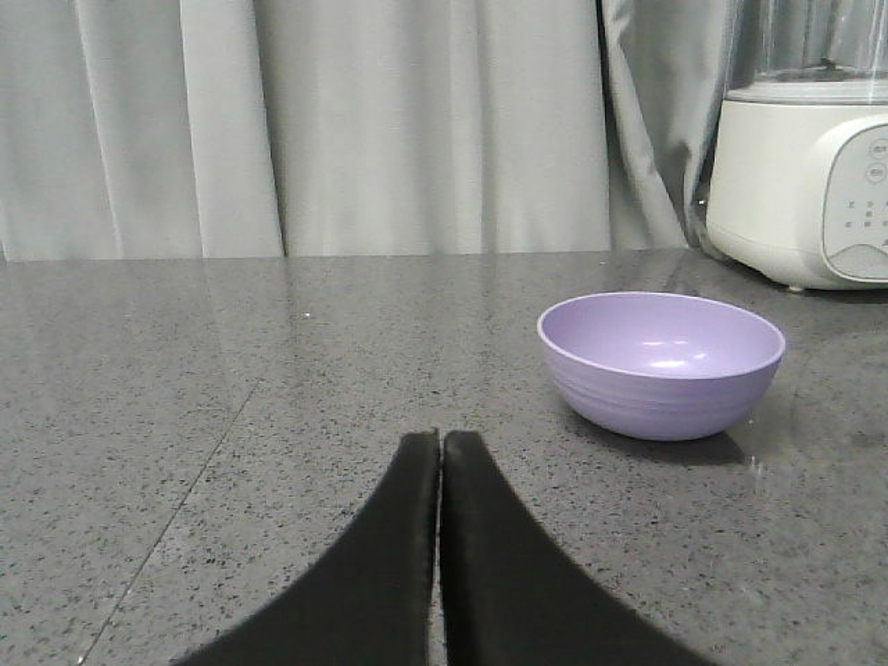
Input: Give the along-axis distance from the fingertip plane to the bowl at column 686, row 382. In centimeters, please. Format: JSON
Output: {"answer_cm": 20}
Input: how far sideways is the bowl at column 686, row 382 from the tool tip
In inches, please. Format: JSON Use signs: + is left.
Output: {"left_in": -5}
